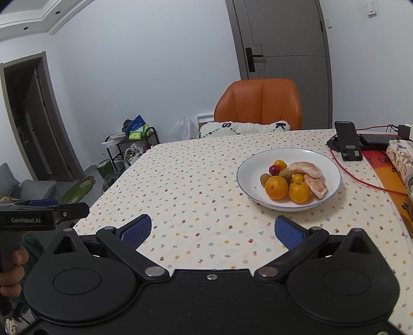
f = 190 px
Q: Report the depth value at point column 59, row 140. In mm, please. A rough figure will do. Answer in JSON.
A: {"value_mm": 2150}
Q: Checking: how far is the stand @ column 348, row 144 from my camera right now? In mm, please. A rough figure will do. Answer in JSON.
A: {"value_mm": 409}
Q: Which one is farther, camera-wise: the white plate @ column 247, row 166 or point column 51, row 162? Answer in JSON.
A: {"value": "point column 51, row 162"}
Q: If I'm looking through this camera, how far away is point column 129, row 71? In mm, please. A rough figure will do. Answer in JSON.
A: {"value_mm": 1779}
Q: Pick the farther one: point column 157, row 313 or point column 201, row 155. Answer in JSON.
A: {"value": "point column 201, row 155"}
Q: Estimate the distance from the camera to point column 238, row 128. In mm, please. A rough figure will do. Answer in JSON.
A: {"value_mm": 911}
Q: Checking: how far is point column 238, row 149 from my camera right now? In mm, please. A rough figure will do. Answer in JSON.
A: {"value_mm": 569}
